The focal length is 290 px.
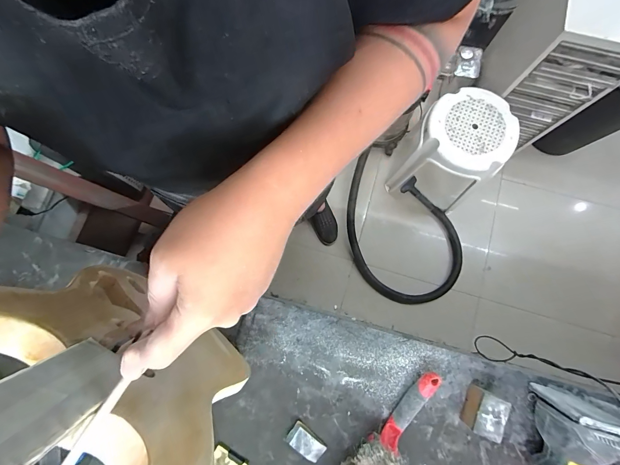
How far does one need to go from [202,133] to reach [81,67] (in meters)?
0.09

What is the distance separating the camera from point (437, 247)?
137.4 centimetres

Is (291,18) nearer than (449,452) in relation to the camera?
Yes

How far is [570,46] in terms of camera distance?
0.85m

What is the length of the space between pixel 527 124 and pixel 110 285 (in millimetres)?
1486

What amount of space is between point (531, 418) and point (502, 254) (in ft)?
3.19

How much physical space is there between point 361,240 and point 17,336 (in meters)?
1.20

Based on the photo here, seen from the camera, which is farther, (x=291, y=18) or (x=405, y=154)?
(x=405, y=154)

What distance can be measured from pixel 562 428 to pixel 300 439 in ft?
1.51

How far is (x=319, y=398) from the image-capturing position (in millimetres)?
587

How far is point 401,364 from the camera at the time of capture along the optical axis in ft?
1.96

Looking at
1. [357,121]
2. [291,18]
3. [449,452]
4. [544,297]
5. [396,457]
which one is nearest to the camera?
[291,18]

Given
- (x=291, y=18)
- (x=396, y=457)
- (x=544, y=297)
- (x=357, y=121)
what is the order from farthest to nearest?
(x=544, y=297)
(x=396, y=457)
(x=357, y=121)
(x=291, y=18)

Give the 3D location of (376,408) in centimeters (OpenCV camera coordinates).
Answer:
(13.2, 35.1, 58.2)

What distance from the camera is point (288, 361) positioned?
0.60 meters

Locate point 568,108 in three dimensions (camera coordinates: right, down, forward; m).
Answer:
(0.936, -0.448, 1.056)

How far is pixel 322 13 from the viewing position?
0.18 meters

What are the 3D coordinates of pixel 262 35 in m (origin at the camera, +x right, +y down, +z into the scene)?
(-0.029, -0.121, 0.180)

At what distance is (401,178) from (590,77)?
0.65 m

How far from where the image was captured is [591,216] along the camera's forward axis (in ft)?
4.57

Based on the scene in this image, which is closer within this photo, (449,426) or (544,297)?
(449,426)

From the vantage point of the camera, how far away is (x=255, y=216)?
20.2cm

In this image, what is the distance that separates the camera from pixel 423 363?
0.60 meters
